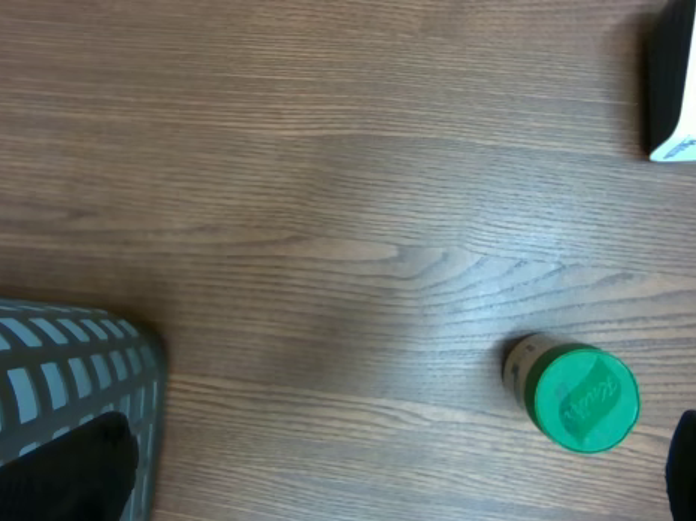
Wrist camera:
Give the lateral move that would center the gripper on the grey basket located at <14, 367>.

Best guess: 14.9 centimeters left.

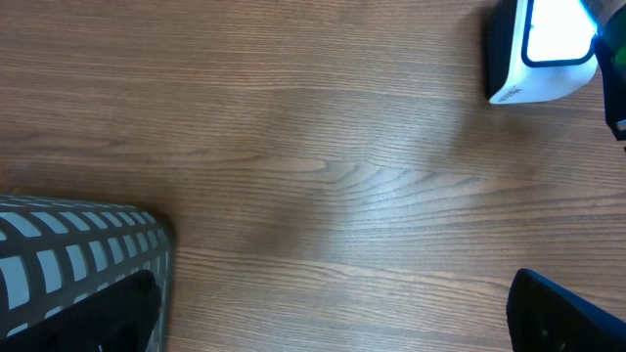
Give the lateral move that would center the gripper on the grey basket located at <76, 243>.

Best guess: 15.5 centimeters left.

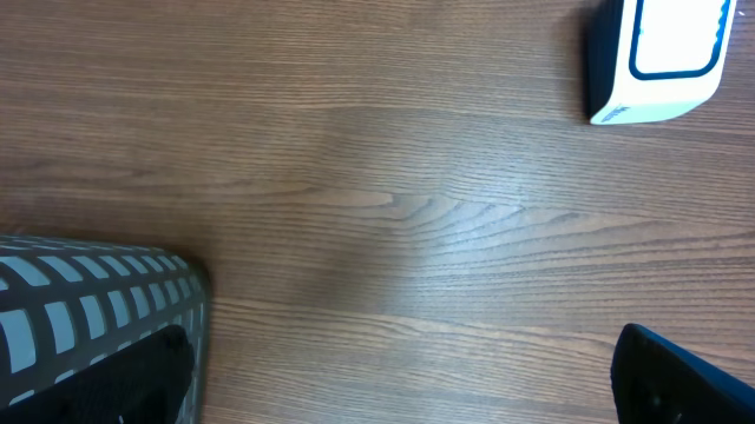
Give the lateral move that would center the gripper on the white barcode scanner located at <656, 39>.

Best guess: 22.7 centimeters right.

